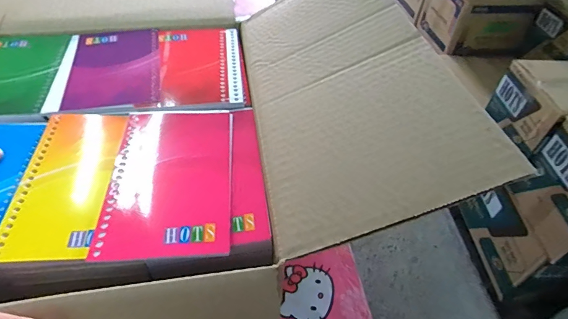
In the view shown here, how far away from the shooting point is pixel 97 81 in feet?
1.070

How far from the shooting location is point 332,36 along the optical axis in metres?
0.321

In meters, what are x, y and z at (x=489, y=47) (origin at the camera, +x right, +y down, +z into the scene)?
(0.933, -0.509, 1.655)

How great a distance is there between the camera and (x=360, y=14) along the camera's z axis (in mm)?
320

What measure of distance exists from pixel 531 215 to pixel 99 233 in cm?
117.7

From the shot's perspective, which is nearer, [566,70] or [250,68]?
[250,68]

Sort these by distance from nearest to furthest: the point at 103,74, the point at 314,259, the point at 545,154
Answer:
the point at 103,74 → the point at 314,259 → the point at 545,154

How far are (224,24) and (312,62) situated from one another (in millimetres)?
147

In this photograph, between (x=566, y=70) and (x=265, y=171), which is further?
(x=566, y=70)

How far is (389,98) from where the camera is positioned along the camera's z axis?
252 millimetres

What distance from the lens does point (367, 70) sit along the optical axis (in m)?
0.280

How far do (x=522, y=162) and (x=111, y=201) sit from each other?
241 millimetres

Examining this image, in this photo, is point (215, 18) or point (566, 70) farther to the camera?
point (566, 70)

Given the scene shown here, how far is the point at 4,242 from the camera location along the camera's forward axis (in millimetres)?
213

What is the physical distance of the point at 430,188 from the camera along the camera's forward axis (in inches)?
7.86

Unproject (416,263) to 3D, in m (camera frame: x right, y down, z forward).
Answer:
(0.524, 0.414, 1.449)

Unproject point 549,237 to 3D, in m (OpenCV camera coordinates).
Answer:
(0.709, 0.209, 0.976)

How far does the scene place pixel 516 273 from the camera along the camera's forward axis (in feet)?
3.669

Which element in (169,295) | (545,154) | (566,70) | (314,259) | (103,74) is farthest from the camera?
(566,70)

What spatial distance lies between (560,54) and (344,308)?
1.553 m

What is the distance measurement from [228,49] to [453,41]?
1.591 meters

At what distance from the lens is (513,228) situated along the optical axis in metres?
1.144

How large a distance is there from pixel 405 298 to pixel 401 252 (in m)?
0.202
